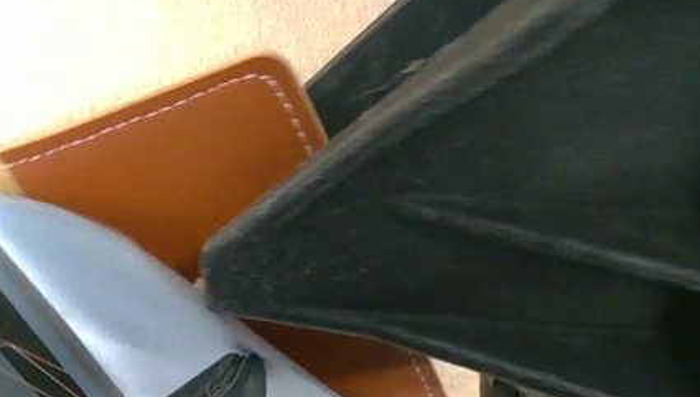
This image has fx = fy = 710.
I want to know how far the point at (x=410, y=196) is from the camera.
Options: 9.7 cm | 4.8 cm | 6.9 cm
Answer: 9.7 cm
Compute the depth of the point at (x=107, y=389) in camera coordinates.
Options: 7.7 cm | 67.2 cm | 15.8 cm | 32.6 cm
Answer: 15.8 cm
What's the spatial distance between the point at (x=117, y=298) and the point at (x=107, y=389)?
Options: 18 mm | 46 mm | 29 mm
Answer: 29 mm
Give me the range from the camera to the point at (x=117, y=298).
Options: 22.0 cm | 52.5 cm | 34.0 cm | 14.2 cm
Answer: 14.2 cm
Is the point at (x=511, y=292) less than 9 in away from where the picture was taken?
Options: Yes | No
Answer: Yes
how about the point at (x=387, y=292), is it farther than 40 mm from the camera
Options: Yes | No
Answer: Yes
